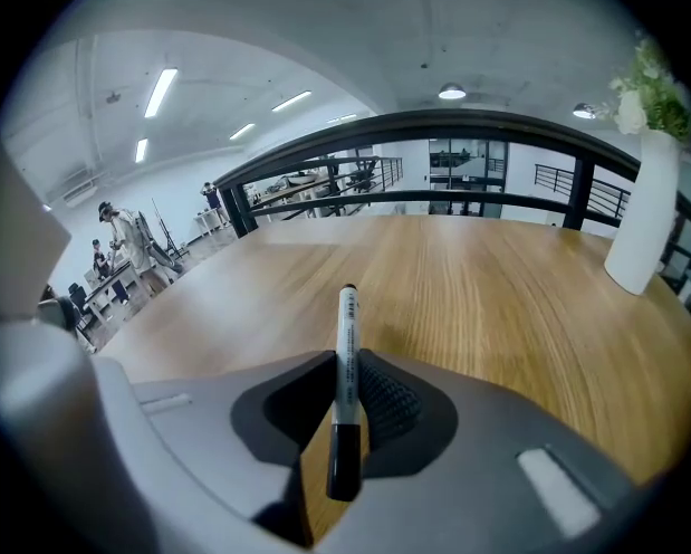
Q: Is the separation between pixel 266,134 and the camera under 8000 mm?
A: yes
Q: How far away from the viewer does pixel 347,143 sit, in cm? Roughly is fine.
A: about 43 cm
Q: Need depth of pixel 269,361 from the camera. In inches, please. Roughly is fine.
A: about 6 in
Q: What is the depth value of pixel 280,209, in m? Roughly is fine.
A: about 0.72 m
